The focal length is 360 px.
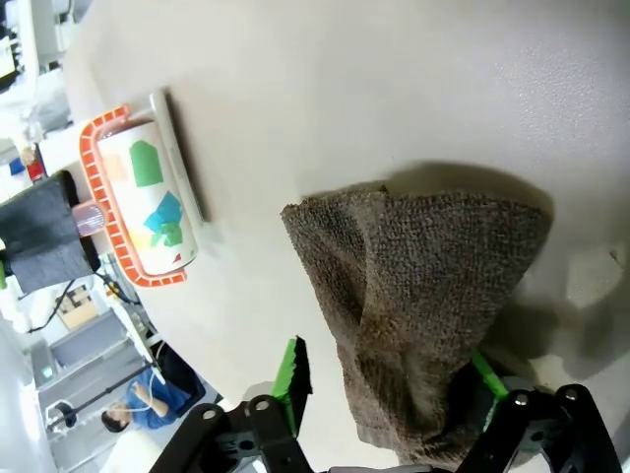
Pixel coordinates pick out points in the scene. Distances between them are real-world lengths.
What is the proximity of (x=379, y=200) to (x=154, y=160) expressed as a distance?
0.162 metres

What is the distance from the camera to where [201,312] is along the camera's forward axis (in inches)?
15.08

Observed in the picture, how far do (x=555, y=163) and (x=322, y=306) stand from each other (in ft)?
0.372

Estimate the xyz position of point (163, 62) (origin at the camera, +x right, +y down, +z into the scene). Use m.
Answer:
(-0.099, -0.126, 0.209)

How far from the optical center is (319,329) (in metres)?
0.214

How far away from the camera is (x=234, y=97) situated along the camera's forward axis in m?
0.173

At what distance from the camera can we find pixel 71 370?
403.3 centimetres

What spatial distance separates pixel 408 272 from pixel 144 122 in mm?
192

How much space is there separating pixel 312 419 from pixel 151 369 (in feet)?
7.034

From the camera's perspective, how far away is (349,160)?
0.140 m

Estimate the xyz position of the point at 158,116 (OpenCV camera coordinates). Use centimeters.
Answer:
(-10.3, -8.9, 22.0)

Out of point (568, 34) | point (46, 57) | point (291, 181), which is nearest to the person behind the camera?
point (568, 34)

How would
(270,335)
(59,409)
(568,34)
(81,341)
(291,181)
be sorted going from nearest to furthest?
(568,34), (291,181), (270,335), (59,409), (81,341)

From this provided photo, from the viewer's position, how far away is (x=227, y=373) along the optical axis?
43.0 centimetres

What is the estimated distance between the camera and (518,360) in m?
0.119

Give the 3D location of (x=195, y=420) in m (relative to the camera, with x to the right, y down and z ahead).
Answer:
(-0.032, 0.048, 0.089)

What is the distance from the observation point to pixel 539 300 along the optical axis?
104 mm

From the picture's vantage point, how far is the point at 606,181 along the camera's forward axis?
0.241 ft

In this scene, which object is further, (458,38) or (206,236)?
(206,236)

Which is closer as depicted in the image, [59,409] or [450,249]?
[450,249]

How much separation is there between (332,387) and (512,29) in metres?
0.233

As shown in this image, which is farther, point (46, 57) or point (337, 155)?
point (46, 57)

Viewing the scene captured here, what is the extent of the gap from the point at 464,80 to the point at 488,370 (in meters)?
0.092
